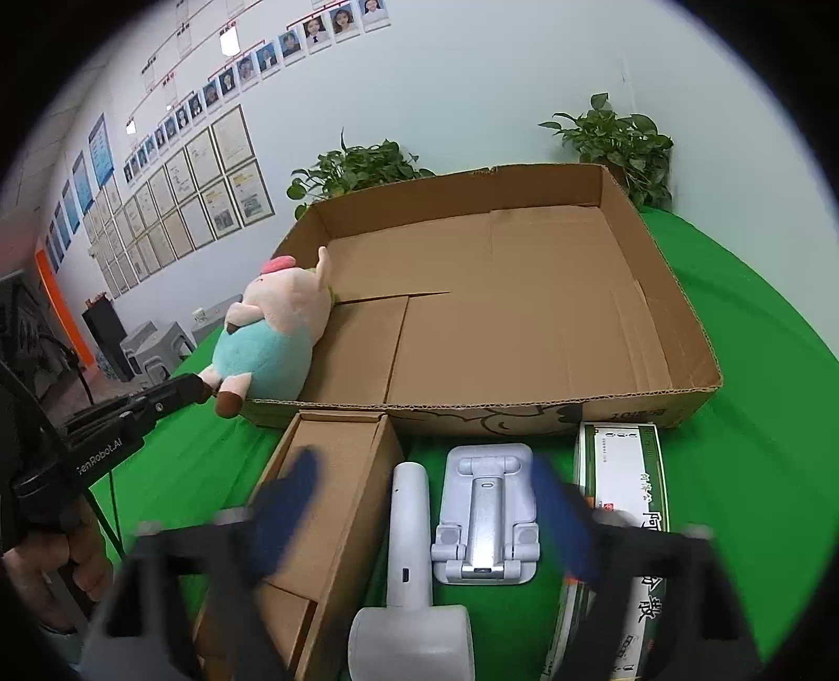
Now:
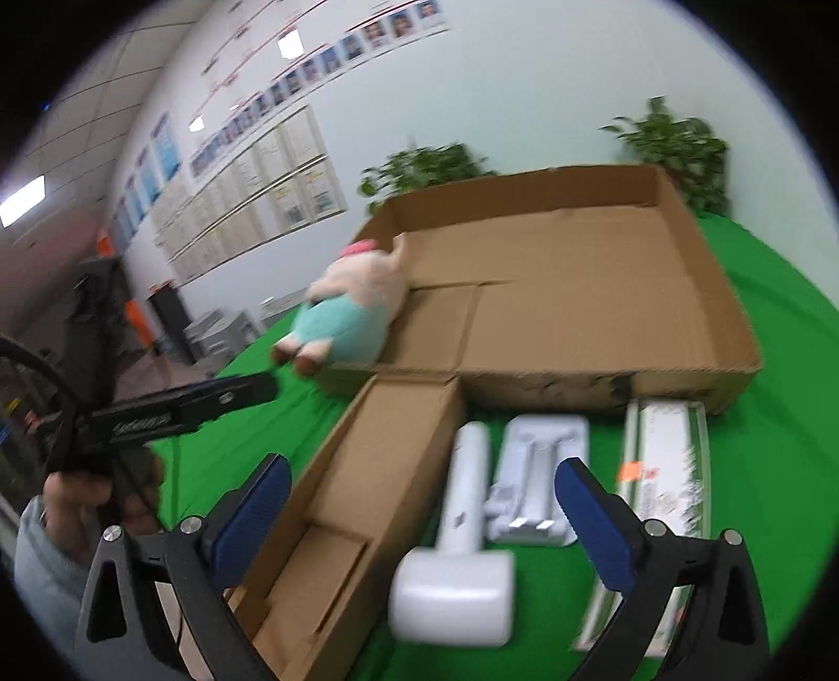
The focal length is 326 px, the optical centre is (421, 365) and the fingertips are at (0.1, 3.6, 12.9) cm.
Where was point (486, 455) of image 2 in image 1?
[427, 496]
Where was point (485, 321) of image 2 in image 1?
[417, 337]
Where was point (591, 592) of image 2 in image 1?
[554, 628]
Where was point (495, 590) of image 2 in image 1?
[453, 646]
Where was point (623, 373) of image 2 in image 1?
[572, 401]
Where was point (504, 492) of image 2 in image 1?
[451, 533]
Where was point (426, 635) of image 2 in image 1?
out of view
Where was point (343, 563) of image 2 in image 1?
[293, 622]
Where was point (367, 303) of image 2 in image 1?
[288, 327]
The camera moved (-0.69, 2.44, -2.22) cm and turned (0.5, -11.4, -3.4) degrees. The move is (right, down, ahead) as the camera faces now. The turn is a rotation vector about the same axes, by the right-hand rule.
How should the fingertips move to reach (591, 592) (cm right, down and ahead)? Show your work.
In image 1: (554, 628)
Lens distortion: too large to triangulate
Estimated depth ≈ 13.2 cm
Right of the camera ≈ 9.7 cm
Down from the camera ≈ 12.9 cm
From the fingertips = (right, down, depth) - fingertips = (9.7, 12.9, 13.2) - (0.1, 3.6, 12.9) = (9.6, 9.3, 0.3) cm
Between the fingers? no
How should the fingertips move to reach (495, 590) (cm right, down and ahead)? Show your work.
In image 1: (453, 646)
Lens distortion: too large to triangulate
Estimated depth ≈ 11.9 cm
Right of the camera ≈ 3.4 cm
Down from the camera ≈ 10.3 cm
From the fingertips = (right, down, depth) - fingertips = (3.4, 10.3, 11.9) - (0.1, 3.6, 12.9) = (3.3, 6.7, -1.0) cm
Between the fingers? no
